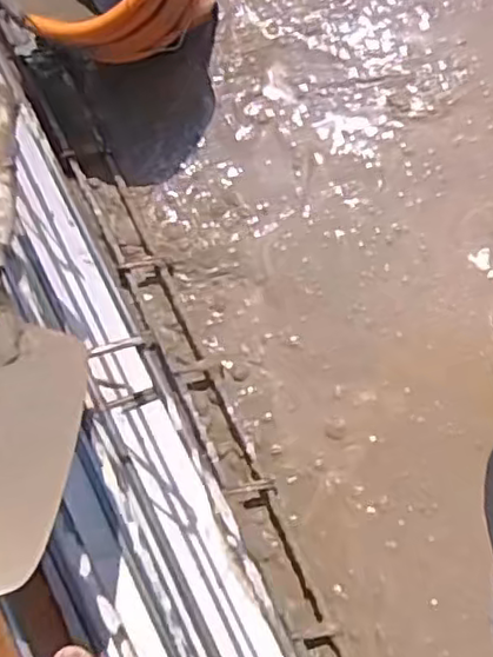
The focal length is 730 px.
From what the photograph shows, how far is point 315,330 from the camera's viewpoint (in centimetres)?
102.2

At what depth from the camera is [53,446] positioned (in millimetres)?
427

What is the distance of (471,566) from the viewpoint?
977mm

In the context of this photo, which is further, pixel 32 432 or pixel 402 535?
pixel 402 535

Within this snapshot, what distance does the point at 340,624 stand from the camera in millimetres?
943

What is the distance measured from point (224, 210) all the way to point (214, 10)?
0.32 meters

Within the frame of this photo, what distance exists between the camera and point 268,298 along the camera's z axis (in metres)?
1.03

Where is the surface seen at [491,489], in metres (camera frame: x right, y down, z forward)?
(0.338, 0.220, 1.009)

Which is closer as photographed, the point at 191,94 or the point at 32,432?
the point at 32,432

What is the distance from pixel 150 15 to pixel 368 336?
50.3 centimetres

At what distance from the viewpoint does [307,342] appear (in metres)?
1.02

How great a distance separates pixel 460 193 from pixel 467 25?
27.0 centimetres

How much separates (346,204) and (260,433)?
1.121ft

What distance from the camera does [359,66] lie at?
105.6 cm

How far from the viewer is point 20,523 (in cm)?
40.3

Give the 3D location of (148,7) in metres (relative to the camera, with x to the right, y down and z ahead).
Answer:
(-0.115, -0.379, 0.849)

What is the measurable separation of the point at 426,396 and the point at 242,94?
1.668ft

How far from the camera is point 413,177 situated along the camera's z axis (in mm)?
1030

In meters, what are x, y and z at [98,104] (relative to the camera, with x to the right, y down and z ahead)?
(-0.215, -0.329, 1.071)

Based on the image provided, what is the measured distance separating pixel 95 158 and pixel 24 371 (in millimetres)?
646
